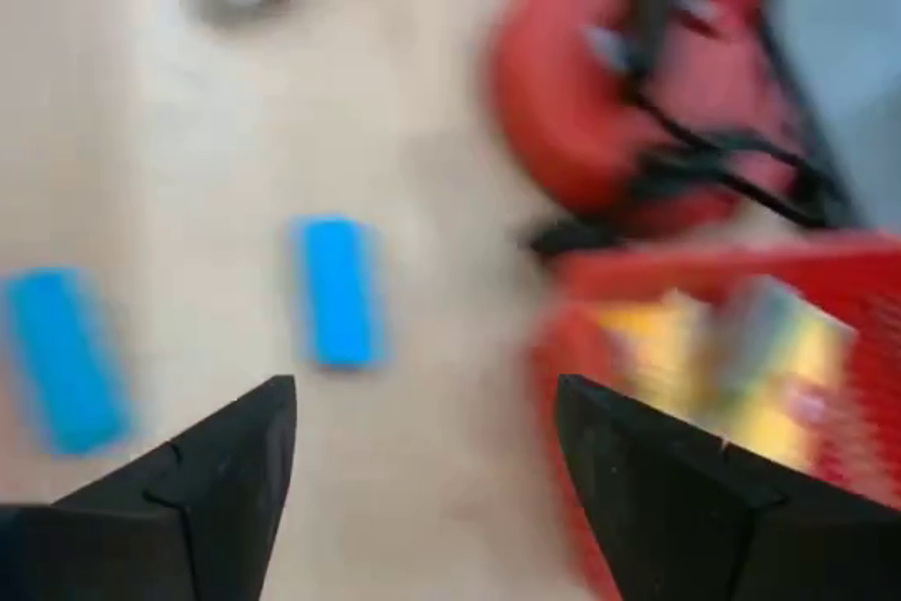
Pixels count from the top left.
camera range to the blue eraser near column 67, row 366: 16.1 cm.
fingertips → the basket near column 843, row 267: 17.9 cm.
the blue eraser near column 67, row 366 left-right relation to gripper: Left.
